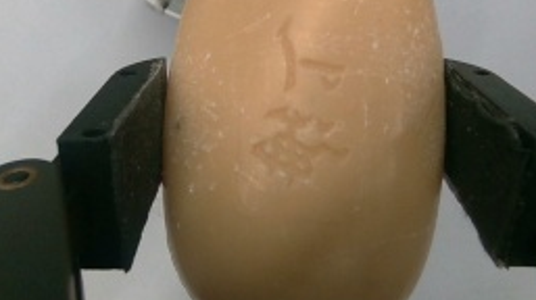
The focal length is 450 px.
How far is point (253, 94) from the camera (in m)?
0.08
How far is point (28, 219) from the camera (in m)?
0.06
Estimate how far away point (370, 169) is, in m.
0.08
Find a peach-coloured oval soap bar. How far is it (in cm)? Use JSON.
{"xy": [303, 138], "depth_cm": 7.9}
